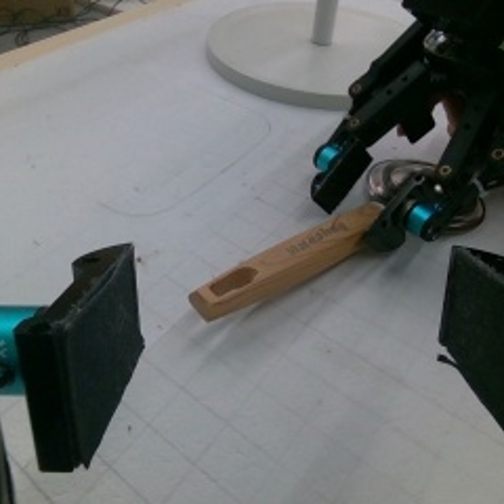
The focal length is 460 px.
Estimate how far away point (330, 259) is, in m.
0.22
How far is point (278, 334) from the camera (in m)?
0.21
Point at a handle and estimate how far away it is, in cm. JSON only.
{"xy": [303, 257], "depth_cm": 21.2}
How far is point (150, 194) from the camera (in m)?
0.27
